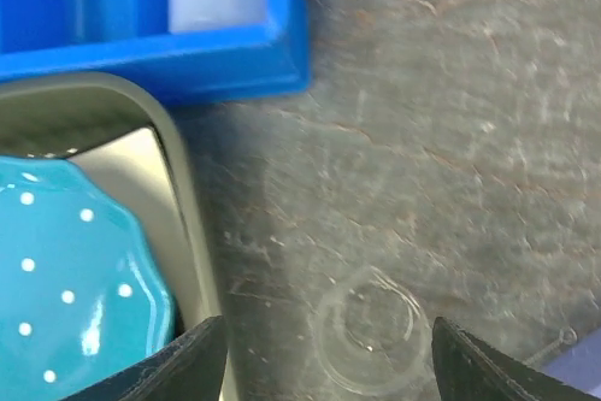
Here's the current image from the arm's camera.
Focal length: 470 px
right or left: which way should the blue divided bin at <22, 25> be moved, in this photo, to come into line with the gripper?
right
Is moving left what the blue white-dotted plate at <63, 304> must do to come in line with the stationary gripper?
no
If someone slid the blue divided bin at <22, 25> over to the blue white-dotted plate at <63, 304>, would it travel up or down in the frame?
down
